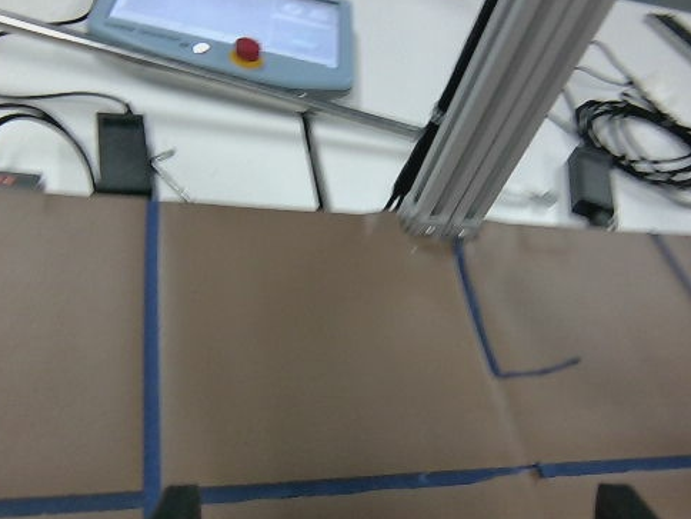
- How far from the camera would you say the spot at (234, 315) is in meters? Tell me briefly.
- Somewhere near 0.412 m.
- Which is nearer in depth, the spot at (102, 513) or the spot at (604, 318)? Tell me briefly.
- The spot at (102, 513) is nearer.
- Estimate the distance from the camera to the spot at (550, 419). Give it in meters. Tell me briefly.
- It's 0.420 m away.
